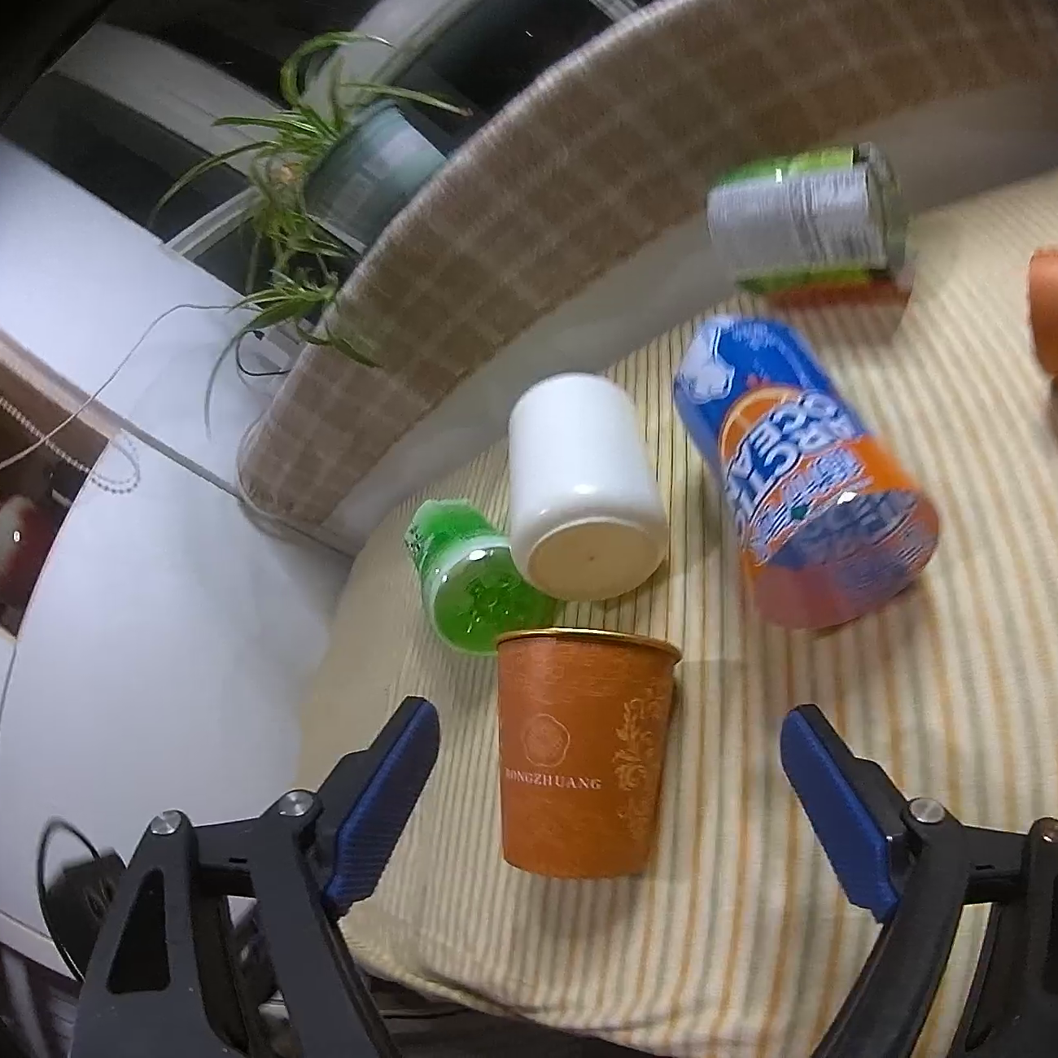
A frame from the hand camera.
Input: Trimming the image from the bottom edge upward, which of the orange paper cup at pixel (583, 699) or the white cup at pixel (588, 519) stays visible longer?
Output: the white cup
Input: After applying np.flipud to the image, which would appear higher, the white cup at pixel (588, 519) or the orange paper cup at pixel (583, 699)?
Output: the orange paper cup
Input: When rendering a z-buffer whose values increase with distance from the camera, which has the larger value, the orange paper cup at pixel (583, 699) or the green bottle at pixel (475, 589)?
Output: the green bottle
